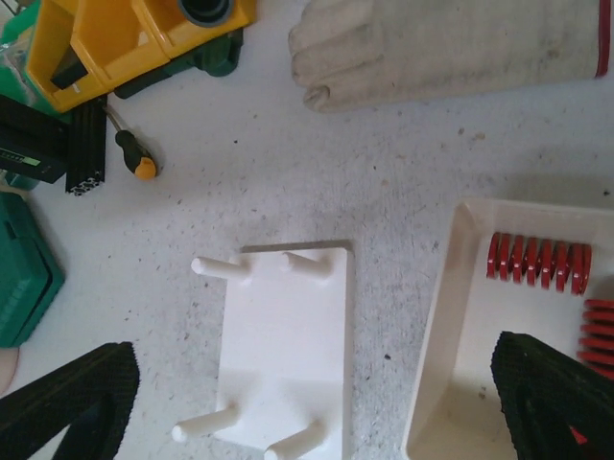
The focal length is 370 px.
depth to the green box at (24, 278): 45.9 centimetres
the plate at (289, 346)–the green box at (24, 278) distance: 37.4 centimetres
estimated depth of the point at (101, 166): 50.7 centimetres
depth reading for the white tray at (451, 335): 23.3 centimetres
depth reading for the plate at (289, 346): 30.0 centimetres
